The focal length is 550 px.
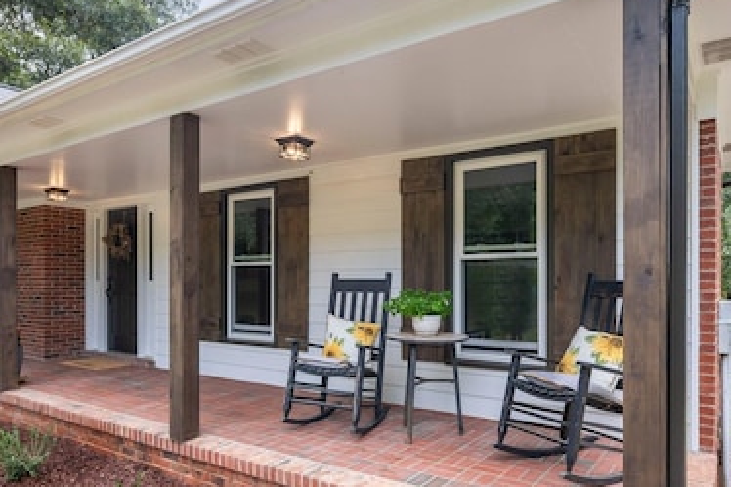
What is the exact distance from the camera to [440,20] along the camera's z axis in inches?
95.1

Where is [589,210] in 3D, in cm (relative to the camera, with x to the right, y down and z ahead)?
(149, -21, 370)

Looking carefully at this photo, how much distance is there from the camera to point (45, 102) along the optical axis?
383cm

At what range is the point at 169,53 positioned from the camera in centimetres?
303

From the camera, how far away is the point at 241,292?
5723mm

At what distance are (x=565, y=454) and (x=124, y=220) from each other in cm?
610

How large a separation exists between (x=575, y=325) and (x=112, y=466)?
3267mm

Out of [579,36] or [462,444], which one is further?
[462,444]

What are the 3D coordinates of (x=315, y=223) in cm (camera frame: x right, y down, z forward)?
(-47, -16, 514)

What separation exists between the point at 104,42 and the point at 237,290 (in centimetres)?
1339

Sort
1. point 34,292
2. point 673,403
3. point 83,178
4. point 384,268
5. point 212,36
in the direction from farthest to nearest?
point 34,292 > point 83,178 > point 384,268 > point 212,36 > point 673,403

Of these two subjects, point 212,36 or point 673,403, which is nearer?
point 673,403

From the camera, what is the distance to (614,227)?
11.8 feet

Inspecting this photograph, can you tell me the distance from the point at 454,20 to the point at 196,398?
2.58m

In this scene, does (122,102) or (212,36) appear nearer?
(212,36)

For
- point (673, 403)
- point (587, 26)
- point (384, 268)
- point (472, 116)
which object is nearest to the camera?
point (673, 403)

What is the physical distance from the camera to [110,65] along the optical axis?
10.7 ft

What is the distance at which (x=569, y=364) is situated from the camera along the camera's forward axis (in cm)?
310

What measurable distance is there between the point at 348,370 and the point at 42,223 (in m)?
5.47

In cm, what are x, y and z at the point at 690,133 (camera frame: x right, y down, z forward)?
(190, -62, 328)

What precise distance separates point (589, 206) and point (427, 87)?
1.43 meters

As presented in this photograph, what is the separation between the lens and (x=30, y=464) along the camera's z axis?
339 cm

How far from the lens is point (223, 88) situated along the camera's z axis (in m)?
3.22
